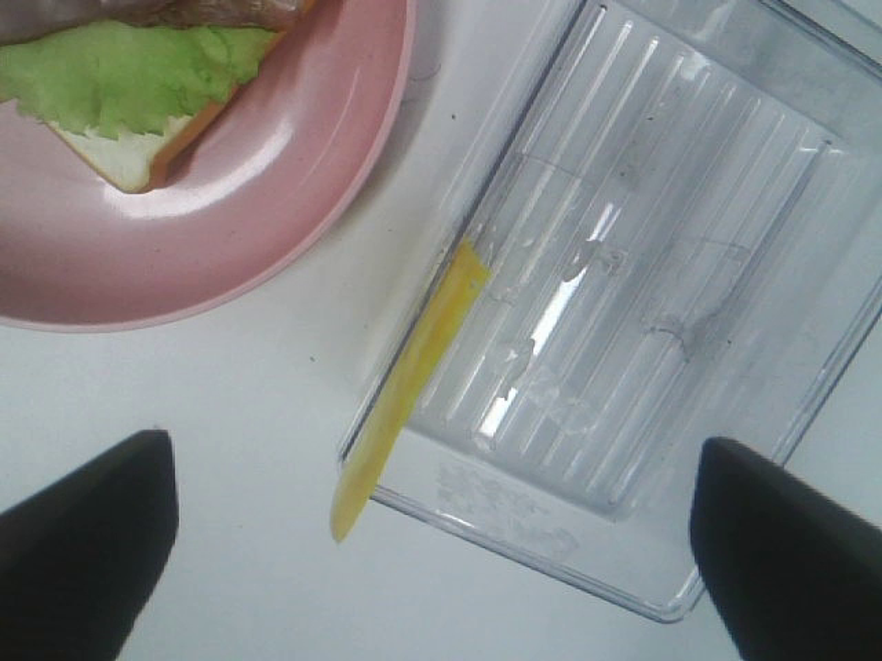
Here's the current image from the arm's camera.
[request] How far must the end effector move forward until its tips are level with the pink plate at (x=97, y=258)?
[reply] ~12.6 centimetres
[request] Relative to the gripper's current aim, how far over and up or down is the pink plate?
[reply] left by 11.4 centimetres; up by 0.3 centimetres
